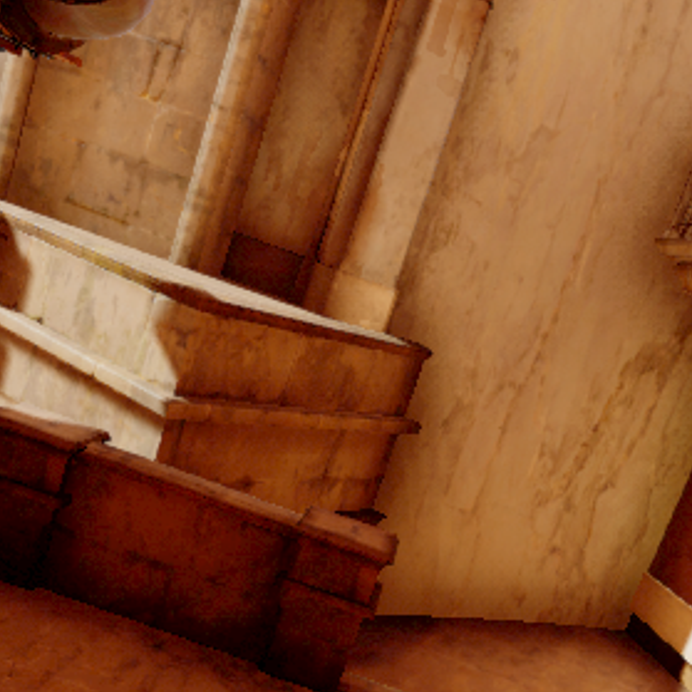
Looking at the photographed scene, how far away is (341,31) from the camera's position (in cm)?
997

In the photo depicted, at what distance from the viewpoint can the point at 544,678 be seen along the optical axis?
8.88 m

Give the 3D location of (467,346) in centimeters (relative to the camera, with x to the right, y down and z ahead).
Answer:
(153, 4, 977)

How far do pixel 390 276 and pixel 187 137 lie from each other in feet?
9.01

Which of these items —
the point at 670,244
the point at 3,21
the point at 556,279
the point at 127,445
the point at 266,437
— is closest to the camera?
the point at 3,21

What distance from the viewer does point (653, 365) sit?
10.1 meters

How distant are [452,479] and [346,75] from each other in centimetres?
504

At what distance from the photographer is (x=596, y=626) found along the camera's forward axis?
10498 mm

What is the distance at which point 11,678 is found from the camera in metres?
4.80

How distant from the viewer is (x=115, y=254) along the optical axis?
753 cm

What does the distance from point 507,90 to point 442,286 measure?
2.30 metres

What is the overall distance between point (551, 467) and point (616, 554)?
1.65 meters

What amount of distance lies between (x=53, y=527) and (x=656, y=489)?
25.5 feet

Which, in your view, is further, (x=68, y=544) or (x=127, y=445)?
(x=127, y=445)

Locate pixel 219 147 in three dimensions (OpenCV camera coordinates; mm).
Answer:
(-1347, -2117, 9344)

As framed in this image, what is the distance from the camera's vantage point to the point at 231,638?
19.1 feet

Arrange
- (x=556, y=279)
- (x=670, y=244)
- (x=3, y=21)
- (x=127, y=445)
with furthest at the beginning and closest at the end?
(x=556, y=279) > (x=670, y=244) > (x=127, y=445) > (x=3, y=21)

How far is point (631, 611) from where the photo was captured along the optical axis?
10.5m

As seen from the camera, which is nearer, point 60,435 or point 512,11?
point 60,435

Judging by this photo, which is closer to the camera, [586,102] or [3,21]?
[3,21]

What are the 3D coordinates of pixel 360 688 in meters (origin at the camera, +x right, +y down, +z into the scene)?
(0.12, 2.64, 5.80)

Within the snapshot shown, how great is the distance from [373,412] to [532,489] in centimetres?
255

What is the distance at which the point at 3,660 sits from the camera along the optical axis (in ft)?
16.2
